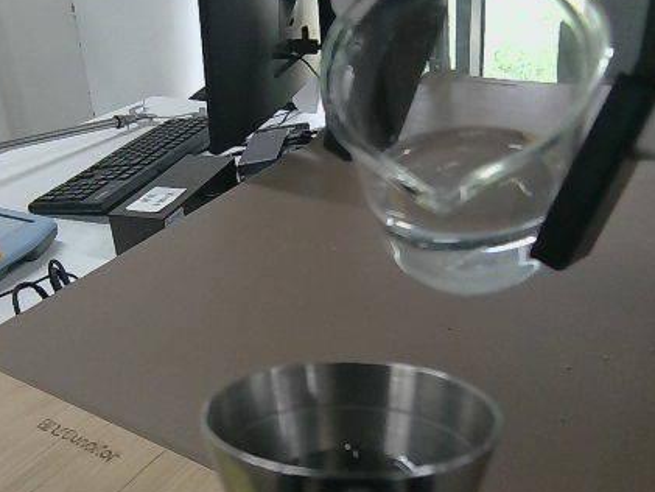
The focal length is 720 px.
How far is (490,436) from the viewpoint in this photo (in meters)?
0.207

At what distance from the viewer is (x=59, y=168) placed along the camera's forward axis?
1.255m

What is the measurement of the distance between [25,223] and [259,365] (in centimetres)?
59.0

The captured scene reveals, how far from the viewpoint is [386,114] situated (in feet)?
0.444

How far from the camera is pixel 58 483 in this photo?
1.358 ft

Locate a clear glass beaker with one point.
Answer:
[469, 168]

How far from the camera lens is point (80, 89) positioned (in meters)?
2.261

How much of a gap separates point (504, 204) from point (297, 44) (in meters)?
1.029

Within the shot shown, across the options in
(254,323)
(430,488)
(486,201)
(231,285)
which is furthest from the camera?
(231,285)

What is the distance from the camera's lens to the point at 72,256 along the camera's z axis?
0.952 m

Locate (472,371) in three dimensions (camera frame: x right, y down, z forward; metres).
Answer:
(0.105, 0.091, 0.527)

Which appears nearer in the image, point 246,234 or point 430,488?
point 430,488

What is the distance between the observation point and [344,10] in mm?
144

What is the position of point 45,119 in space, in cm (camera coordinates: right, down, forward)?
(-93.0, -41.9, 236.6)

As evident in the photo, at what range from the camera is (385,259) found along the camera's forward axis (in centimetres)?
68.9

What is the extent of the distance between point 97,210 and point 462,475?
37.80 inches

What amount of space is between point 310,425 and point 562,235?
4.74 inches

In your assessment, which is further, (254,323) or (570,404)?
(254,323)
